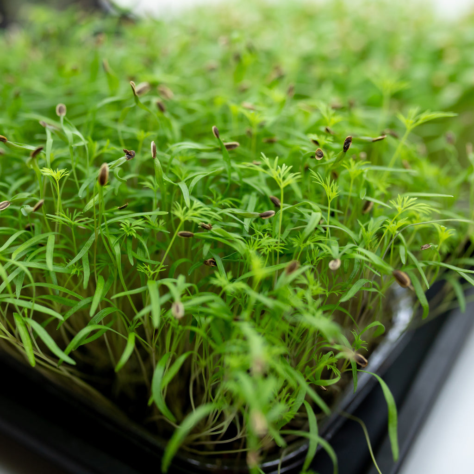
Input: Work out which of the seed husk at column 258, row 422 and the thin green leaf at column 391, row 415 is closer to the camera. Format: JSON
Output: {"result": "seed husk"}
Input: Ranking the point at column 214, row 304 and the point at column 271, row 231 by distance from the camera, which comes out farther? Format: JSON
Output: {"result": "point at column 271, row 231"}
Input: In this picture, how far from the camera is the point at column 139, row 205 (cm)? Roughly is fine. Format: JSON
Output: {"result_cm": 17}
